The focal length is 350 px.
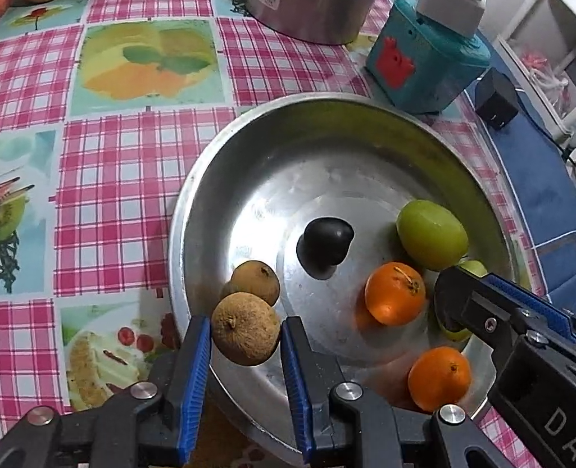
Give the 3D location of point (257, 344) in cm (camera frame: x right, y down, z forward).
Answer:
(-1.0, 3.8, 11.3)

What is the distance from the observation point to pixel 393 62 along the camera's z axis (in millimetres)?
261

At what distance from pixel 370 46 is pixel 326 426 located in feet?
1.17

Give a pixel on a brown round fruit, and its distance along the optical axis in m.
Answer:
(245, 336), 0.112 m

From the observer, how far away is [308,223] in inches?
7.95

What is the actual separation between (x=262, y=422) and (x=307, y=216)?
4.97 inches

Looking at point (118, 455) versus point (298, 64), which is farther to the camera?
point (298, 64)

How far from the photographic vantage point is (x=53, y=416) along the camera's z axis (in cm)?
5.8

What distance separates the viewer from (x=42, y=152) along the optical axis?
183mm

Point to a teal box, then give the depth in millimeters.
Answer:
[427, 64], 232 millimeters

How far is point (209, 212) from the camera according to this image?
0.590ft

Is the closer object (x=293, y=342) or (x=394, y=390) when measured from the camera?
(x=293, y=342)

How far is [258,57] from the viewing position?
0.26 metres

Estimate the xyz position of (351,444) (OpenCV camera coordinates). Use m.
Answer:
(0.016, 0.047, 0.067)

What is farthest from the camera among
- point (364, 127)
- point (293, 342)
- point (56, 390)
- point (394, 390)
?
point (364, 127)

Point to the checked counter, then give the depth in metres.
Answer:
(135, 187), 0.192 metres

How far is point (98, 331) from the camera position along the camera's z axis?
15.8cm

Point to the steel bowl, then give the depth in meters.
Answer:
(236, 131), 0.186 meters

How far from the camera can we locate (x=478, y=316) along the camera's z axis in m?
0.11

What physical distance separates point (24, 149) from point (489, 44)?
65.0 cm

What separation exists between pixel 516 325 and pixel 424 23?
0.23 metres
